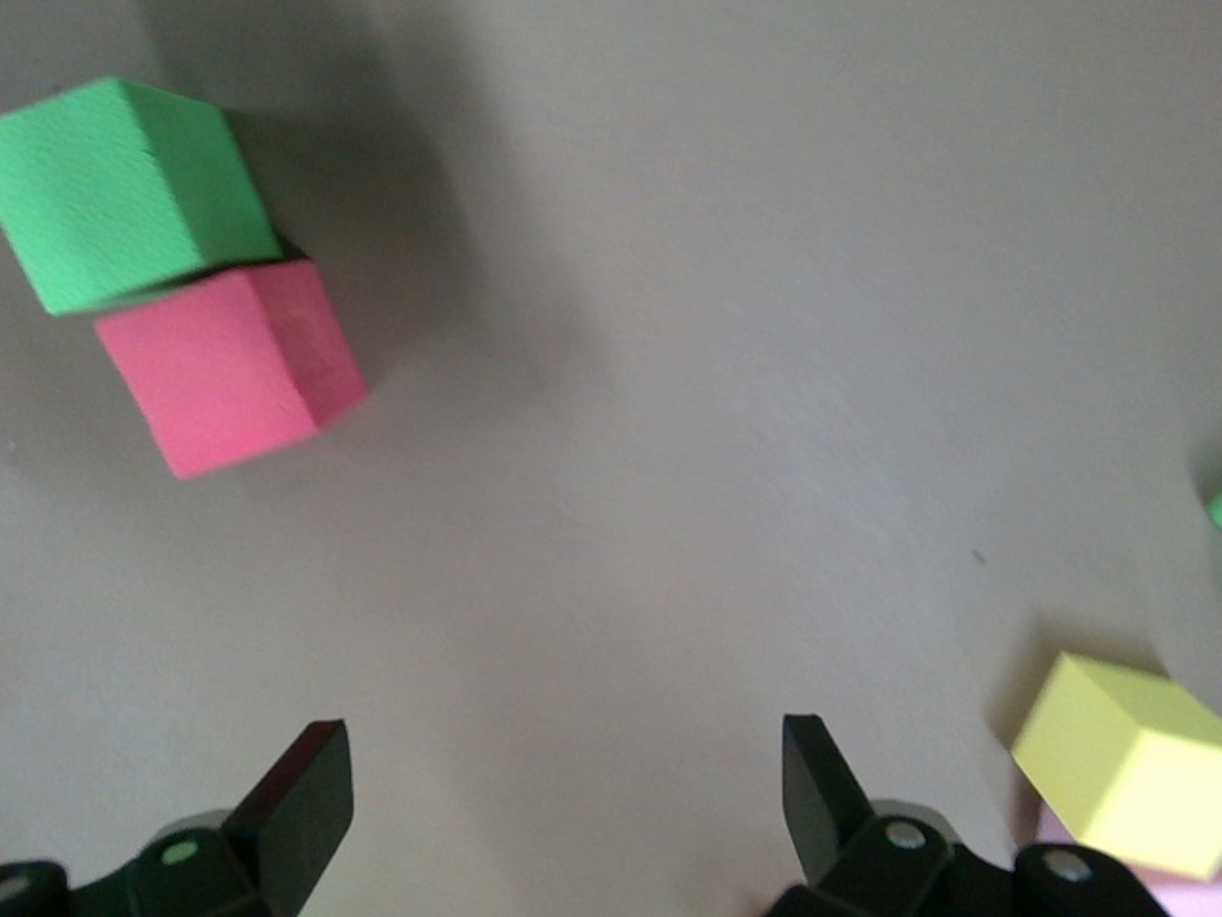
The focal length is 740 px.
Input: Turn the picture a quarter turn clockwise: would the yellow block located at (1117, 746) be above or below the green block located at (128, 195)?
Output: Below
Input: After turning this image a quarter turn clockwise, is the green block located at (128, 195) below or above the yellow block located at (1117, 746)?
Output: Above
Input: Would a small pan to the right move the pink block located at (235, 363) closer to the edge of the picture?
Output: Yes
